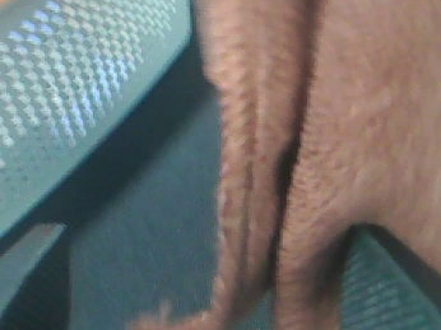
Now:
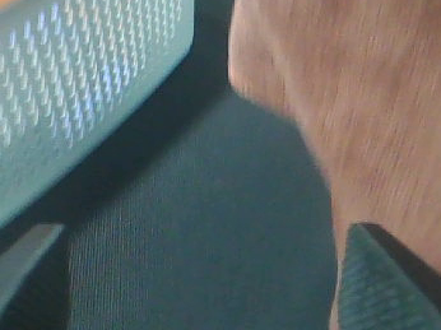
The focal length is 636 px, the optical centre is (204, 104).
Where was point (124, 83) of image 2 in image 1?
[124, 77]
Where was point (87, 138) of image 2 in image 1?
[90, 134]
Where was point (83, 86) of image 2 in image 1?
[81, 83]
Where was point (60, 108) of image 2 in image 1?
[59, 109]
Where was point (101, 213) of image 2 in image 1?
[107, 207]
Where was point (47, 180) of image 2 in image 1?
[54, 178]
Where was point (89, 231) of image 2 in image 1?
[97, 226]
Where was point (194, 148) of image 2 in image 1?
[197, 138]
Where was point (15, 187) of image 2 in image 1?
[22, 187]
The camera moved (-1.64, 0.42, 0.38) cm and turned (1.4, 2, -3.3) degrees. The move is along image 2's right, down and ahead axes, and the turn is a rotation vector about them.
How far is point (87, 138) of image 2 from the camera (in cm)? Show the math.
Match in image 1: (90, 134)
Lens distortion: small
With the camera's turn undone = (90, 134) rotated by (-1.4, -2, 3.3) degrees = (65, 143)
Disparity in x = 65 - 87 = -22 px
Pixels from centre = 65 - 204 = -139 px
Depth = (focal length * move right - pixels from centre * move ahead) / disparity = (636 * (-1.64) - (-139) * 0.38) / (-22) = (-1043.04 - (-52.82)) / (-22) = -990.22 / (-22) = 45.0 cm
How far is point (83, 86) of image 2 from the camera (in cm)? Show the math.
Match in image 1: (81, 83)
Lens distortion: small
With the camera's turn undone = (81, 83) rotated by (-1.4, -2, 3.3) degrees = (59, 91)
Disparity in x = 59 - 83 = -24 px
Pixels from centre = 59 - 204 = -145 px
Depth = (focal length * move right - pixels from centre * move ahead) / disparity = (636 * (-1.64) - (-145) * 0.38) / (-24) = (-1043.04 - (-55.1)) / (-24) = -987.94 / (-24) = 41.2 cm
